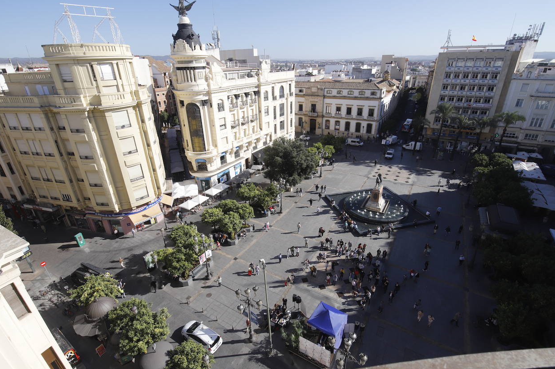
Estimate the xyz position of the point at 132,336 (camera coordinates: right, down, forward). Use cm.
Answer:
(-871, 914, 1701)

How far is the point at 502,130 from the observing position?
174ft

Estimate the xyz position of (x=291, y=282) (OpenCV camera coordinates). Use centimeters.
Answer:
(128, 882, 2554)

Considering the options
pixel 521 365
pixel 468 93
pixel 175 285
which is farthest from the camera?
pixel 468 93

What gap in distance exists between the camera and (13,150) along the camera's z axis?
31191 millimetres

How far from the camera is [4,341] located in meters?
8.22

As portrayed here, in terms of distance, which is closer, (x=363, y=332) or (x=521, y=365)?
(x=521, y=365)

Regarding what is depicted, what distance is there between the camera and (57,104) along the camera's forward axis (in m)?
27.3

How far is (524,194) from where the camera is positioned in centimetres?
3023

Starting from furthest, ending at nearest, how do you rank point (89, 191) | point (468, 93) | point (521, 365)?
point (468, 93) → point (89, 191) → point (521, 365)

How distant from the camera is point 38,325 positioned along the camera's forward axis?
1032 cm

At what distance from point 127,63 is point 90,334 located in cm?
2495

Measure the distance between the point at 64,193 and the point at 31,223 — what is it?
8964mm

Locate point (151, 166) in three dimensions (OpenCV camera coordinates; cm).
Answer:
(-1478, -214, 3339)

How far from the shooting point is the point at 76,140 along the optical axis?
28.6 metres

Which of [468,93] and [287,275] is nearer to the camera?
[287,275]

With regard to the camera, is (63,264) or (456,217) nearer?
(63,264)

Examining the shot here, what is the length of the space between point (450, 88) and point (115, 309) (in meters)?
66.1

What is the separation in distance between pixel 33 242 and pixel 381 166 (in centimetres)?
5143

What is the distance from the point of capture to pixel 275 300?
77.9ft

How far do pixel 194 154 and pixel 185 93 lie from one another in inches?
317

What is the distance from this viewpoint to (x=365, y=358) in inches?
537

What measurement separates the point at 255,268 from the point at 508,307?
1876cm
